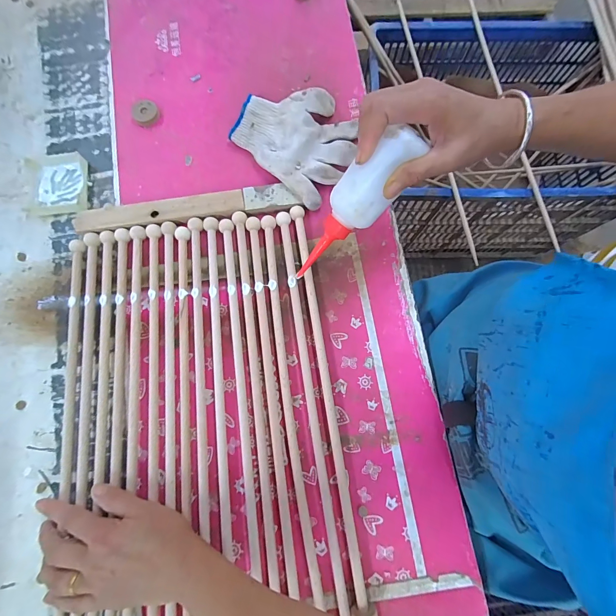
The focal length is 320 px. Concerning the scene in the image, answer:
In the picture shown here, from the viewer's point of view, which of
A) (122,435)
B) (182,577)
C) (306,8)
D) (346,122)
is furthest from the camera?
(306,8)

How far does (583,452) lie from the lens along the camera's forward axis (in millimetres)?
171

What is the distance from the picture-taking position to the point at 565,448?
17.9cm

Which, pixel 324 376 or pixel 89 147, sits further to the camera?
pixel 89 147

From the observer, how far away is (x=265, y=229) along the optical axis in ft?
1.31

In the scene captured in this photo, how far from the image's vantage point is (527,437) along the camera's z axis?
8.07 inches

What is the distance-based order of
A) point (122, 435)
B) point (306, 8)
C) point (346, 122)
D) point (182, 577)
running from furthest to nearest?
point (306, 8)
point (346, 122)
point (122, 435)
point (182, 577)

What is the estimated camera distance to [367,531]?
34.3 centimetres

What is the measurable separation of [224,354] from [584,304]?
335mm

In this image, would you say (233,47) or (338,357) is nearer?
(338,357)

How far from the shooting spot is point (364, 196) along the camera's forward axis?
0.30 m

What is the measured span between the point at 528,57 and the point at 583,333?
1014mm

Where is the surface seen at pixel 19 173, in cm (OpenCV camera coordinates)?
(-38.7, -18.0, 43.0)

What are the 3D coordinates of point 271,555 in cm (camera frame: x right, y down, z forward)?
(-3.9, 26.1, 33.8)

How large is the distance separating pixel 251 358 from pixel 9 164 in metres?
0.43

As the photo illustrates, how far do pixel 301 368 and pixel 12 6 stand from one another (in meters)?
0.69

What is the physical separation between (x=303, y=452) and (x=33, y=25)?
0.72 m

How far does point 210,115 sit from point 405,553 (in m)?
0.59

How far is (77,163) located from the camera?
425 mm

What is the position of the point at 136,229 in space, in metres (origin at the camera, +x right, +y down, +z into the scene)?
(-0.213, -0.097, 0.398)

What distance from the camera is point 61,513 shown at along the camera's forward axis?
327 millimetres

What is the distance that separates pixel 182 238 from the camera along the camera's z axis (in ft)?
1.31
